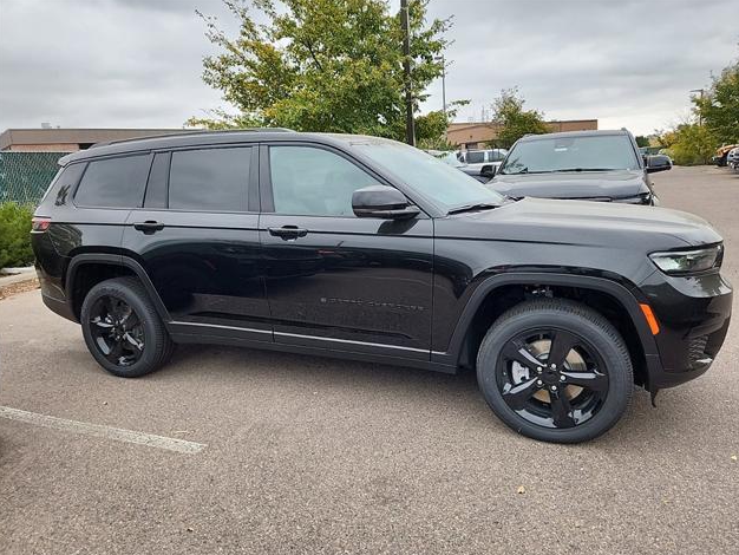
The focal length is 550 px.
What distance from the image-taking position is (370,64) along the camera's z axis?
40.0 feet

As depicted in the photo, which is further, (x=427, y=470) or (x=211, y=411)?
(x=211, y=411)

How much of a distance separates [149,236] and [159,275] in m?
0.28

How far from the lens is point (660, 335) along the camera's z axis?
9.04 feet

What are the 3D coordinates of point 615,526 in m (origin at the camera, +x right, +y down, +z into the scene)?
(1.06, 1.07, 2.35)

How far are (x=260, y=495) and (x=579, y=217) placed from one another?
224 centimetres

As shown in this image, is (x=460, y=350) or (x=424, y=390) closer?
(x=460, y=350)

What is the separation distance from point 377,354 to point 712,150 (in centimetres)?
3820

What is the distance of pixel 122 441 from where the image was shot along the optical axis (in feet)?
10.6

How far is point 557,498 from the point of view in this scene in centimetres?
255

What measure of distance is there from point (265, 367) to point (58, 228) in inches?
75.0

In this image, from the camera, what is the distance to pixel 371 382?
13.0 feet

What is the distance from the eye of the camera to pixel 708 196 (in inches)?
624

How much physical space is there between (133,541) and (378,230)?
77.5 inches

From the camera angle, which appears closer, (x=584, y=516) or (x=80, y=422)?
(x=584, y=516)

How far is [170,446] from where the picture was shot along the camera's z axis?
124 inches

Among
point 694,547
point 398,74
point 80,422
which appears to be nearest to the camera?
point 694,547

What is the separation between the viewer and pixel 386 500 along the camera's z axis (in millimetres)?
2595

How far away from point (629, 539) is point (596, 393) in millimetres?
806

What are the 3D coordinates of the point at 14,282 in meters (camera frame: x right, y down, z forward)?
(-5.18, 0.08, 8.01)

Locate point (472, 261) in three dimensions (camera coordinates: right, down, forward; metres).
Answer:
(0.57, -0.09, 3.02)

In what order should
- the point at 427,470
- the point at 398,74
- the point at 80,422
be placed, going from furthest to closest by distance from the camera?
the point at 398,74, the point at 80,422, the point at 427,470

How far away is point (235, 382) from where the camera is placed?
4067mm
